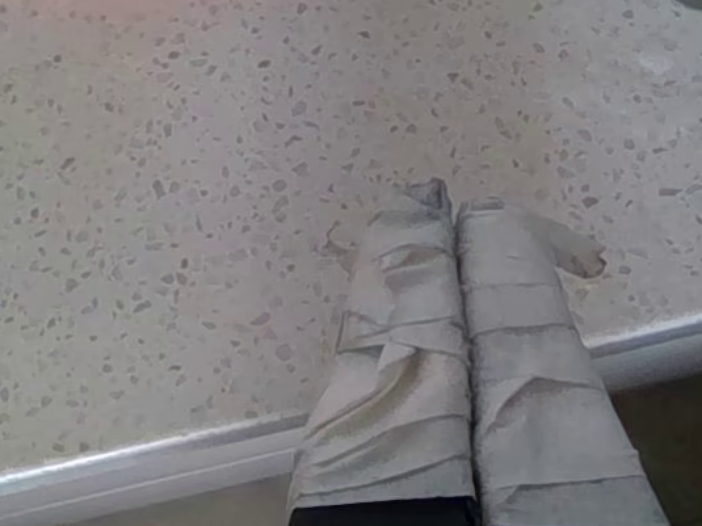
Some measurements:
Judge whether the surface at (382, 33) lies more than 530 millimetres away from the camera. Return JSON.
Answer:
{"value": false}
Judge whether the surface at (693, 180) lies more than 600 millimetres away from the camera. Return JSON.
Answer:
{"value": false}
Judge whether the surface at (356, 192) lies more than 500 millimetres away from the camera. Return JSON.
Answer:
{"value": false}
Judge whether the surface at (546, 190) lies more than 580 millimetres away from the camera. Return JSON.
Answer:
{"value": false}
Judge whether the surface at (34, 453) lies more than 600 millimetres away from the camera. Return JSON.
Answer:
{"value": false}
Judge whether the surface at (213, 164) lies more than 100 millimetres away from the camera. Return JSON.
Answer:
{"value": true}
